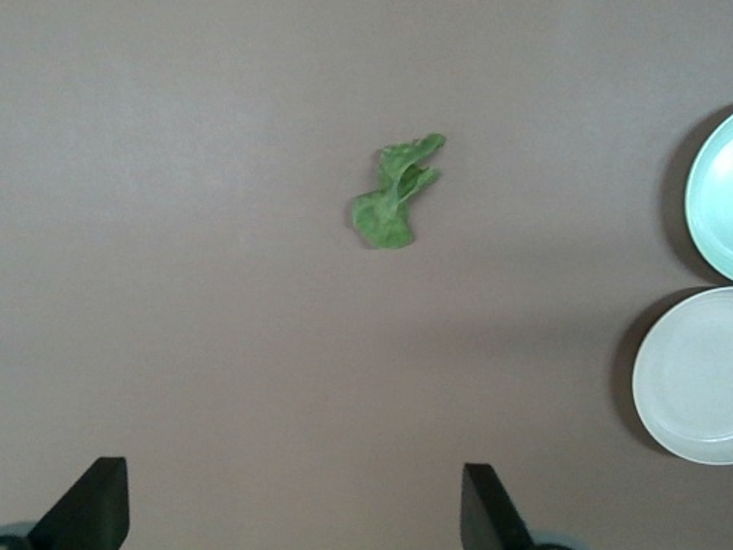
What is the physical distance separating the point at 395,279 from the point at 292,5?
0.30m

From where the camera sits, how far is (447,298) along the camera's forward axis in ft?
2.07

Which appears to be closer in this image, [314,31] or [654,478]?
[314,31]

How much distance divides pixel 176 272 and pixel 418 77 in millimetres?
332

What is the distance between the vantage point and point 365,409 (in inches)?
25.42

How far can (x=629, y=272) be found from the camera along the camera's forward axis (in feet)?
2.07

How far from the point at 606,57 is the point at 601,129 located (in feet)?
0.24

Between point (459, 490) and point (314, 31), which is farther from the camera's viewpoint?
point (459, 490)

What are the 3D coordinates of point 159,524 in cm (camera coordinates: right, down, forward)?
(-24.8, 29.8, 66.0)

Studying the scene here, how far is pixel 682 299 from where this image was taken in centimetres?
63.8

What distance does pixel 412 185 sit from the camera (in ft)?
1.91

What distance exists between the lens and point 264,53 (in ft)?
1.92

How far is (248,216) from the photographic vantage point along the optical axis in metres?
0.61

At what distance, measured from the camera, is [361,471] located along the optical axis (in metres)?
0.66

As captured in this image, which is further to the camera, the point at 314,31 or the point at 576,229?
the point at 576,229

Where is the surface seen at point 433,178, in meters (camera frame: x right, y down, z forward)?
(0.068, -0.100, 0.595)

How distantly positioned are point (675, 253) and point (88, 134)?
644mm
